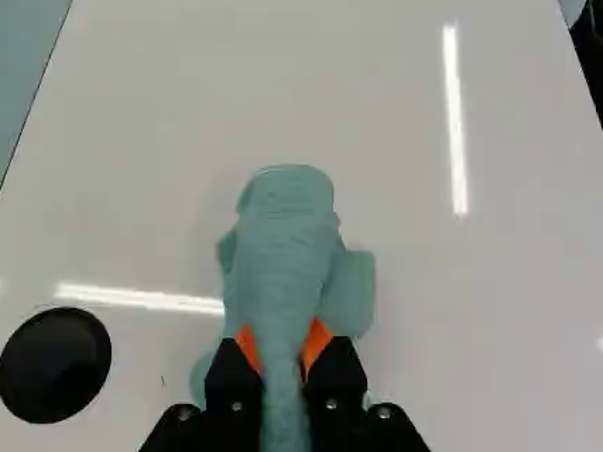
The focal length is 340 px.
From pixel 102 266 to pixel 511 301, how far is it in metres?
0.352

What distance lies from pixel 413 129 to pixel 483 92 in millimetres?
98

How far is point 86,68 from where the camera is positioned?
1.250ft

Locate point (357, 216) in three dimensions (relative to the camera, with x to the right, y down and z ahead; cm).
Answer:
(5.1, -0.7, 31.7)

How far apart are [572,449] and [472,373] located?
0.286 feet

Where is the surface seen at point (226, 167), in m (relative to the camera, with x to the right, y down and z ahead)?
(-0.073, -0.056, 0.333)

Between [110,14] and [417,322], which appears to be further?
[110,14]

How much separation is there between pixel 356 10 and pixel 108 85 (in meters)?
0.301

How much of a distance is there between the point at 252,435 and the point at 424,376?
0.193 metres

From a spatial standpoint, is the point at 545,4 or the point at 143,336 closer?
the point at 143,336

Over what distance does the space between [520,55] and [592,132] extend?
11.8 centimetres

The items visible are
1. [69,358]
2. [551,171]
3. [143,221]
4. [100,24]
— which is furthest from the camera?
[100,24]

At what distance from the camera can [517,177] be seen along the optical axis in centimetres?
34.8

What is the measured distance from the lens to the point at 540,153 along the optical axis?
36.3 cm

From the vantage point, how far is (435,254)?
30.4 centimetres

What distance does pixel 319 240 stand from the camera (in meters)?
0.152

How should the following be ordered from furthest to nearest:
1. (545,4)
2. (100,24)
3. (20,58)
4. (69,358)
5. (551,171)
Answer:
1. (20,58)
2. (545,4)
3. (100,24)
4. (551,171)
5. (69,358)

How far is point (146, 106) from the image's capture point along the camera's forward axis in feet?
1.185

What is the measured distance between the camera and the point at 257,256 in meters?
0.142

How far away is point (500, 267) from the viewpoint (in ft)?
0.993

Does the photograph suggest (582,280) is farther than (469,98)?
No

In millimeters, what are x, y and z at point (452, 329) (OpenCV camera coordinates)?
(123, 85, 275)

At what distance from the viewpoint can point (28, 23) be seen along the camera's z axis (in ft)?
4.691
